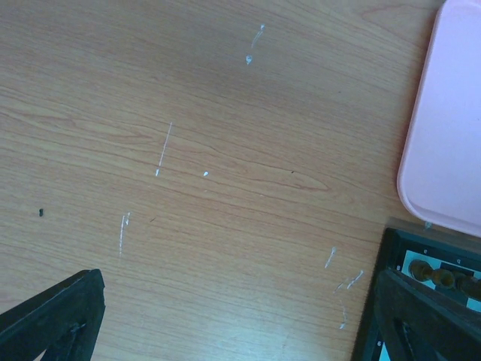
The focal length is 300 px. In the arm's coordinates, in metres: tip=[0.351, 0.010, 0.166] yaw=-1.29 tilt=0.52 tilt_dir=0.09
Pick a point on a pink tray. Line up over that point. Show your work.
Pink tray: at (440, 172)
Where the gripper would land: (220, 238)
Error right in the picture ≈ 0.200 m
Error up in the picture ≈ 0.057 m
Picture right, in the arm's axes = (cos(yaw), sin(yaw)) = (cos(-1.29), sin(-1.29)) = (0.277, -0.961)
Picture up, in the arm's axes = (-sin(yaw), cos(yaw)) = (0.961, 0.277)
Move = error right × picture right + error up × picture up = 0.200 × (0.277, -0.961) + 0.057 × (0.961, 0.277) = (0.110, -0.176) m
New position = tip + move = (0.351, 0.010) + (0.110, -0.176) = (0.461, -0.166) m
Length of the move = √(0.110² + (-0.176)²) = 0.208 m
Lined up to begin with (within 0.02 m)? 0.208 ≥ 0.02, so no
